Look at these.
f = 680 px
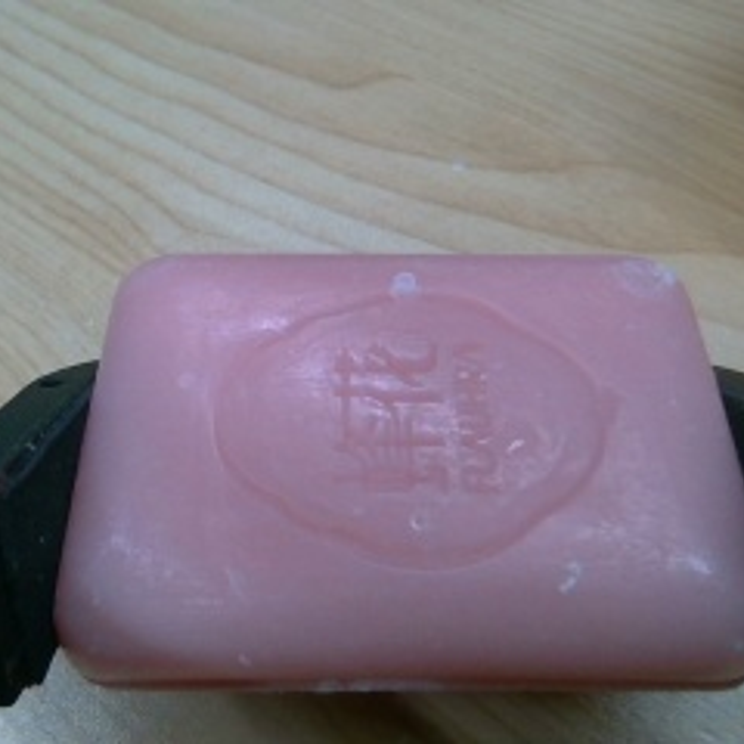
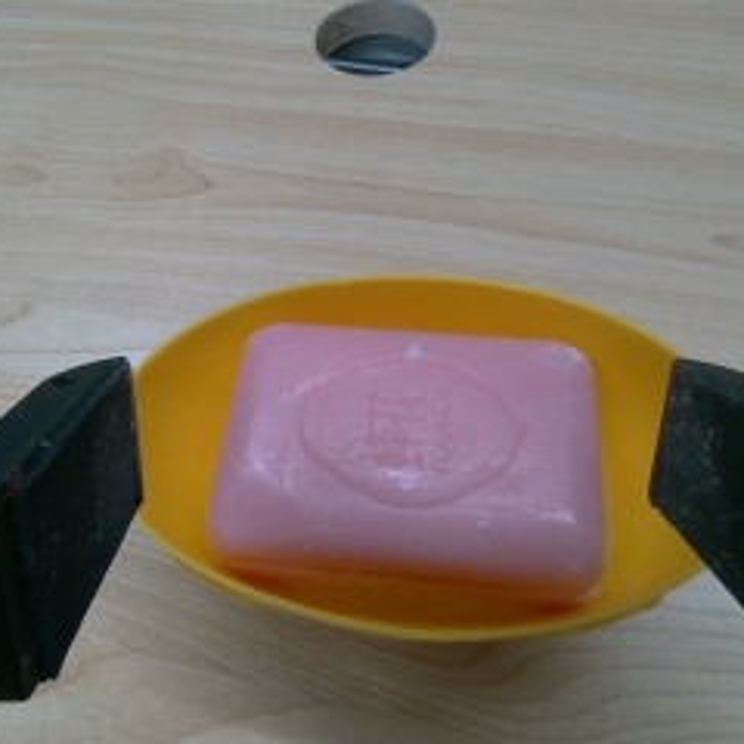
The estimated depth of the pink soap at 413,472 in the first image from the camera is 0.069 m.
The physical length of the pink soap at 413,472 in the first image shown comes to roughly 0.071 m.
